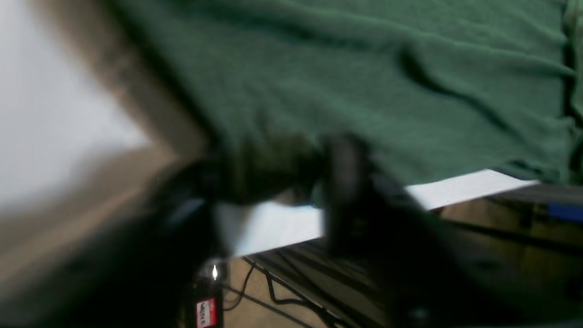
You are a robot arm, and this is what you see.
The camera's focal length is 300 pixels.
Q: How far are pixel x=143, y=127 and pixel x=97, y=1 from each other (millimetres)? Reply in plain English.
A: Between pixel x=143, y=127 and pixel x=97, y=1, the distance is 36 millimetres.
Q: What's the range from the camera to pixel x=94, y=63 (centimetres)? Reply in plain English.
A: The distance between the lens and pixel x=94, y=63 is 8.2 centimetres.
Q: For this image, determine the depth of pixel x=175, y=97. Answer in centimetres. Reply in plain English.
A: Seen from the camera, pixel x=175, y=97 lies at a depth of 9.1 centimetres.
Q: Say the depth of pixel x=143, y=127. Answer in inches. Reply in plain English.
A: Looking through the camera, pixel x=143, y=127 is about 3.5 inches away.
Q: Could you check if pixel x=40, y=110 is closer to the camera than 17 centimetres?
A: Yes
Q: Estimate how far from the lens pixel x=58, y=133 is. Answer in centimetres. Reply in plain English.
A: Pixel x=58, y=133 sits 7.8 centimetres from the camera.
